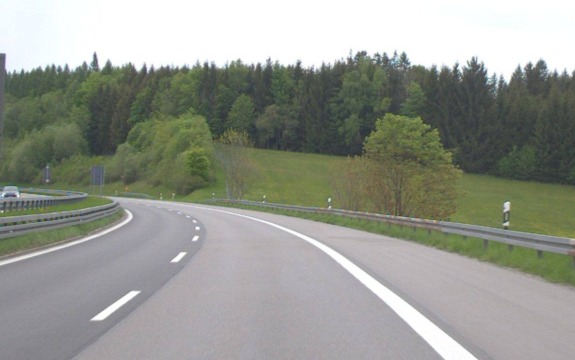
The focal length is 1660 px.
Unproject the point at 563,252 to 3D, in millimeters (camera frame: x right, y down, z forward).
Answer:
(5733, 1483, 34418)

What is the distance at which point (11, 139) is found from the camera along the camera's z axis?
49996 mm

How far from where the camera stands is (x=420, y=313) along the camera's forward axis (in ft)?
68.4

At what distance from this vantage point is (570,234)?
102 feet

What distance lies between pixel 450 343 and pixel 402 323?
9.18ft

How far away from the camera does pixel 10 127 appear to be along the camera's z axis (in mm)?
50040

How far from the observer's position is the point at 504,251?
38.4 meters

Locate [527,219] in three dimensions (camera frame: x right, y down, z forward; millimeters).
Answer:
(5508, 901, 37967)

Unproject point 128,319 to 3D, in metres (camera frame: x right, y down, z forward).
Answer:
(-1.89, 1.65, 19.77)

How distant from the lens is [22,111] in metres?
49.8

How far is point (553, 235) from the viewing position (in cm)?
3310

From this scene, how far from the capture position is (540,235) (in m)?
35.1

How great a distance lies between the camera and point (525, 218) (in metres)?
37.9
